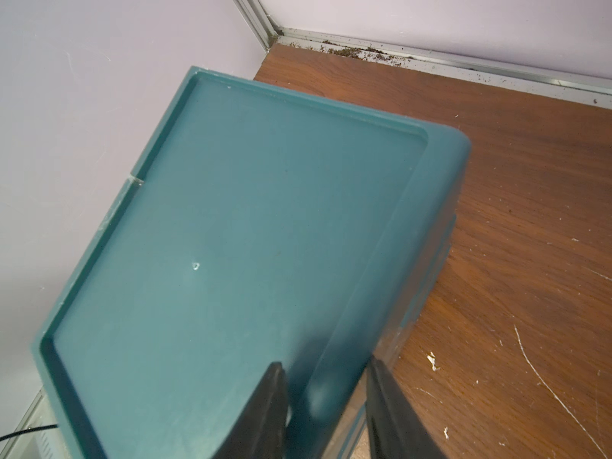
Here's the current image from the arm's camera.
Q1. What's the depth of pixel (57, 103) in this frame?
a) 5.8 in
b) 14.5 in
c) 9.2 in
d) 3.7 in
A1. b) 14.5 in

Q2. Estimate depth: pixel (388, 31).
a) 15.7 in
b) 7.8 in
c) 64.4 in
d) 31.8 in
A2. a) 15.7 in

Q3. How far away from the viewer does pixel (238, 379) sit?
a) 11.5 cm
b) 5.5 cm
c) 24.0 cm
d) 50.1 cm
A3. a) 11.5 cm

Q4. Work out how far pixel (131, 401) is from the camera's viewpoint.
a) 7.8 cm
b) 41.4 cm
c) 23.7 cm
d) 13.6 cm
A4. d) 13.6 cm

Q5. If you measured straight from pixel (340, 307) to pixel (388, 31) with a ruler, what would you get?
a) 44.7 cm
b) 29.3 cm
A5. a) 44.7 cm

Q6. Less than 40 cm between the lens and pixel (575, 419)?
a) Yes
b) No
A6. a) Yes

